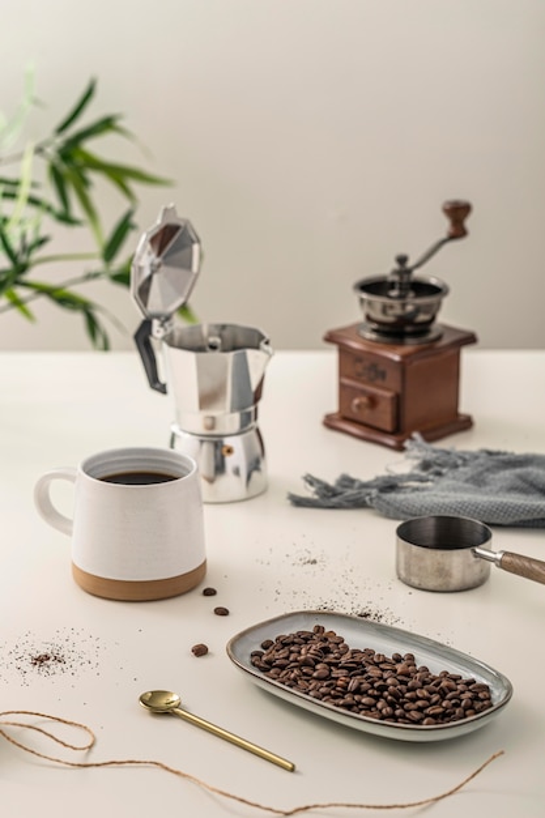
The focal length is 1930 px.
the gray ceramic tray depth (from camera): 1.3 m.
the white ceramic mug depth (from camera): 1.4 m.
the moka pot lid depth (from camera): 1.7 m.
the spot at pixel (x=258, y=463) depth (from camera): 1.6 m.
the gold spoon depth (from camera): 1.3 m.
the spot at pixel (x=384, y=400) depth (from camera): 1.8 m.
